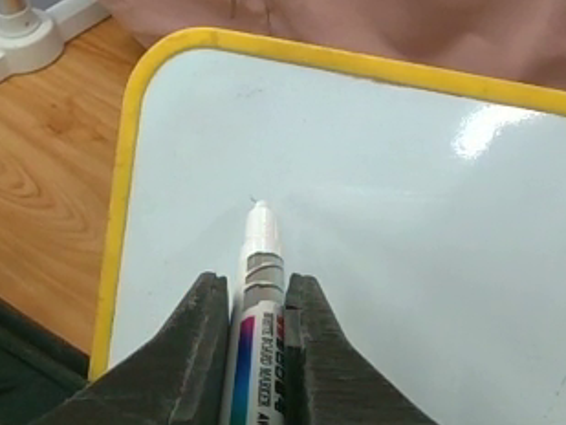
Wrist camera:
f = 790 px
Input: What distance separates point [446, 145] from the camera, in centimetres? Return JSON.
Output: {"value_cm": 19.8}
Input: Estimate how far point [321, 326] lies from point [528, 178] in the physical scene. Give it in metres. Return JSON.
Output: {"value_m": 0.095}
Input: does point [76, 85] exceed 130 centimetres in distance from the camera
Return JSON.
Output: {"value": false}
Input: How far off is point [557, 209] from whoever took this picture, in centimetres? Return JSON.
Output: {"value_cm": 19.1}
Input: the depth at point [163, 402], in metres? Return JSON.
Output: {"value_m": 0.089}
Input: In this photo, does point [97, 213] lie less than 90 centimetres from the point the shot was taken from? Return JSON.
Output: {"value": true}
